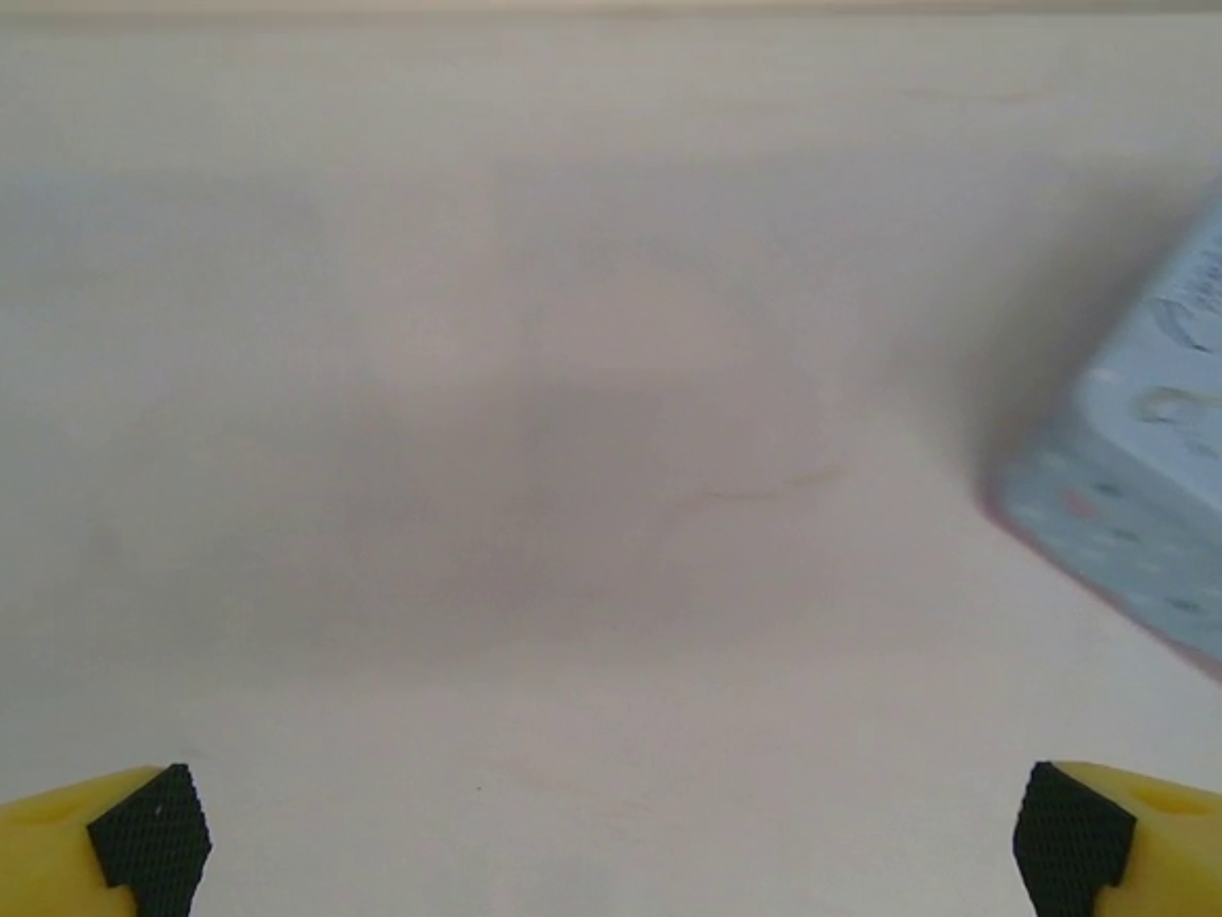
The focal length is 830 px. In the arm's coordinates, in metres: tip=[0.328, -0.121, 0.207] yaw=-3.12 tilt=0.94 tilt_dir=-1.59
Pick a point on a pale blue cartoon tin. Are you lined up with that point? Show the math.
Pale blue cartoon tin: pixel (1137, 486)
Going straight down, the gripper lands at: (573, 877)
Error right in the image ≈ 0.169 m
Error up in the image ≈ 0.105 m
Image right, in the arm's axes = (cos(yaw), sin(yaw)) = (cos(-3.12), sin(-3.12)) = (-1.000, -0.022)
Image up, in the arm's axes = (-sin(yaw), cos(yaw)) = (0.022, -1.000)
Move = error right × image right + error up × image up = 0.169 × (-1.000, -0.022) + 0.105 × (0.022, -1.000) = (-0.167, -0.109) m
Goal = tip + move = (0.328, -0.121) + (-0.167, -0.109) = (0.161, -0.230) m
Distance to move = √((-0.167)² + (-0.109)²) = 0.199 m
Lined up (within 0.02 m)? 0.199 ≥ 0.02, so no
